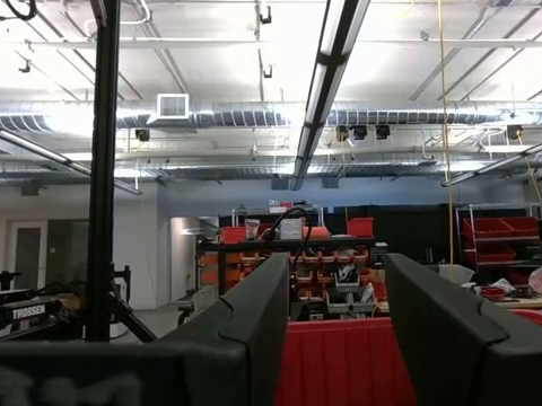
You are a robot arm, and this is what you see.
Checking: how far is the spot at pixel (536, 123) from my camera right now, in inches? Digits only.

155.1

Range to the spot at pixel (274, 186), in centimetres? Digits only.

574.9

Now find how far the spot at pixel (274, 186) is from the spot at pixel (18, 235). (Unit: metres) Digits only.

3.912

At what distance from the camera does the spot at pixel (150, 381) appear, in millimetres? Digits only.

36

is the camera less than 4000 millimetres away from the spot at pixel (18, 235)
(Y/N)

N

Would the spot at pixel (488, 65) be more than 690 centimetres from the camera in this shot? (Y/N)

N

